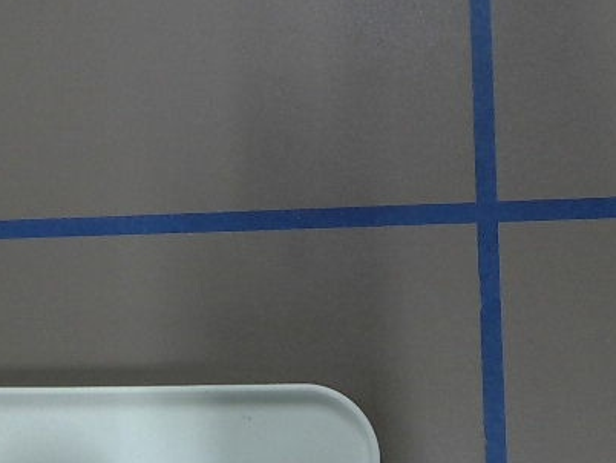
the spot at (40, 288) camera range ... 0.38m
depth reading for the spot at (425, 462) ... 0.34m
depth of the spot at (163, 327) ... 0.37m
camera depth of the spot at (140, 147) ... 0.37m
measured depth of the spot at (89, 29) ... 0.38m
